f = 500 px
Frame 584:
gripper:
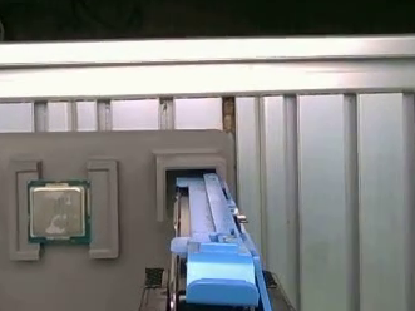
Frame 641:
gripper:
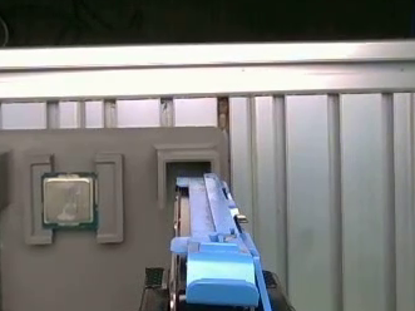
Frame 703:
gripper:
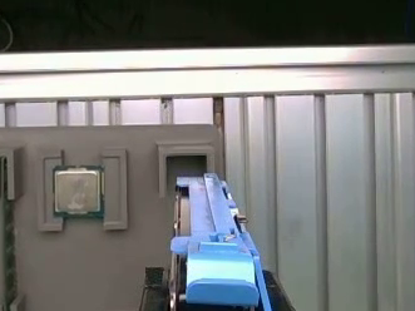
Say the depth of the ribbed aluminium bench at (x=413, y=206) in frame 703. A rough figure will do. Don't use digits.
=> sixteen inches
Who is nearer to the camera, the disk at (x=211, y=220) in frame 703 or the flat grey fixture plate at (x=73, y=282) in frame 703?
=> the disk
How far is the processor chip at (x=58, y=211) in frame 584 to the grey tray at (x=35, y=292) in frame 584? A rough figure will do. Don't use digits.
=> two inches
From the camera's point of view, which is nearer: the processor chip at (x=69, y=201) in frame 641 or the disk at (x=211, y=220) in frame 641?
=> the disk
